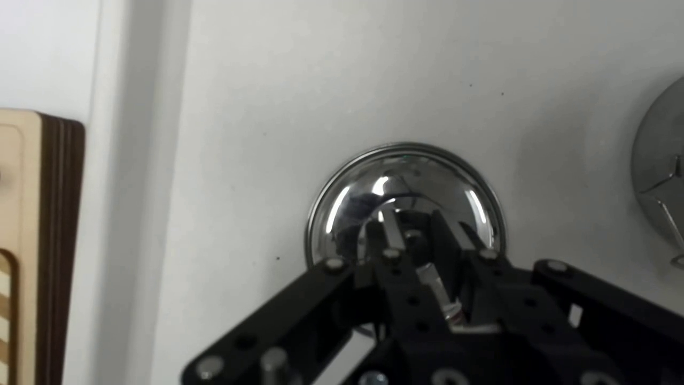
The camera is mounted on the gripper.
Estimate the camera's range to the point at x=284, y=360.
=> ~8.6 cm
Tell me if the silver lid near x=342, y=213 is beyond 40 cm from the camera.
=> no
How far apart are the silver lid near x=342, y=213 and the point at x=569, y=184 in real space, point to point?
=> ~10.7 cm
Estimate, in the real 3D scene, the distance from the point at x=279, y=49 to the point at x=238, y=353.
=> ~13.8 cm
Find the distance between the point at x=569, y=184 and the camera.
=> ~18.3 cm
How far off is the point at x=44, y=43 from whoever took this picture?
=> ~18.6 cm
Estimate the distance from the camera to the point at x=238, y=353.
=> ~8.6 cm
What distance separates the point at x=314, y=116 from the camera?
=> ~18.2 cm
